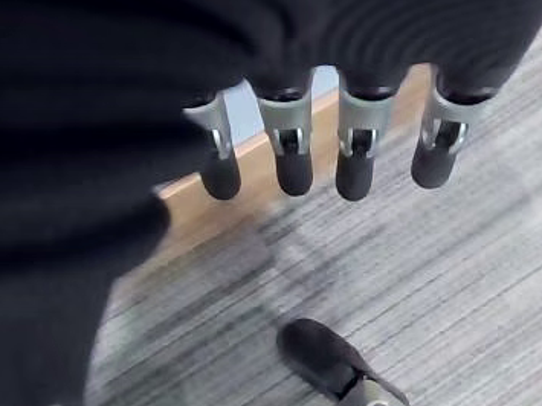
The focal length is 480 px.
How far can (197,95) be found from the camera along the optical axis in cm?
6.9

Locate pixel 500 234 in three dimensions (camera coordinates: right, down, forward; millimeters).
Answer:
(303, 41, 619)

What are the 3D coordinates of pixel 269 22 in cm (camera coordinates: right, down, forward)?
(0.0, -2.4, 6.7)

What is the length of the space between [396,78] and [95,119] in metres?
0.062

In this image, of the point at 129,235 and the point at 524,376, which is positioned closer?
the point at 129,235

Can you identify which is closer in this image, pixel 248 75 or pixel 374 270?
pixel 248 75

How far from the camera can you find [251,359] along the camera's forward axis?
1.913 ft

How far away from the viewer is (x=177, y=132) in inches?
2.75

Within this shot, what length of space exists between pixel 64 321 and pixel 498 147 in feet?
2.185

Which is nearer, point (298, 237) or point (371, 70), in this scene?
point (371, 70)

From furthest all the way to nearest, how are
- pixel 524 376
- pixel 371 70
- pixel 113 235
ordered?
pixel 524 376 → pixel 371 70 → pixel 113 235

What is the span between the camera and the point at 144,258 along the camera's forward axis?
83mm

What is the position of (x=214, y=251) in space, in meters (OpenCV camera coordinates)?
(-0.070, 0.061, 0.609)

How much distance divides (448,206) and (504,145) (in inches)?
4.60

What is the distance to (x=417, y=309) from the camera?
607 mm

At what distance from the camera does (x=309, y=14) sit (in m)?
0.071

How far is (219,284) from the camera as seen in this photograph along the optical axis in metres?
0.602

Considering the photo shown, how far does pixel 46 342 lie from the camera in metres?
0.084

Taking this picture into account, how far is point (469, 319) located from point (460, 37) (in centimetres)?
58.7

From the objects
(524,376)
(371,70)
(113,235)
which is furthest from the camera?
(524,376)

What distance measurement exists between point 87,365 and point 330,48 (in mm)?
81

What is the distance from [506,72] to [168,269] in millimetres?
539

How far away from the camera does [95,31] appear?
0.186 ft
